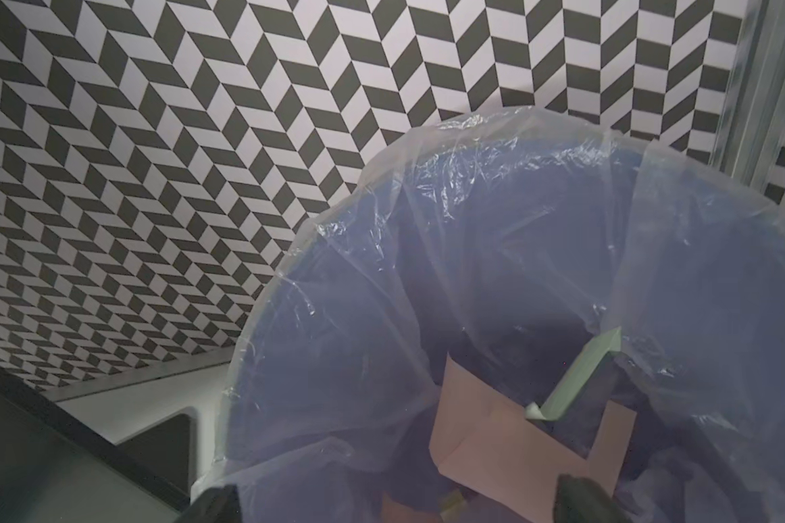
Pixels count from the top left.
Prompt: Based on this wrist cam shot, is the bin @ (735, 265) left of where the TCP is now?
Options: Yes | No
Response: No

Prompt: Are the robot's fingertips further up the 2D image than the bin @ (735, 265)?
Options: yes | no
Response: no

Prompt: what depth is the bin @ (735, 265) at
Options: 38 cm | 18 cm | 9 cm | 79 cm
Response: 18 cm

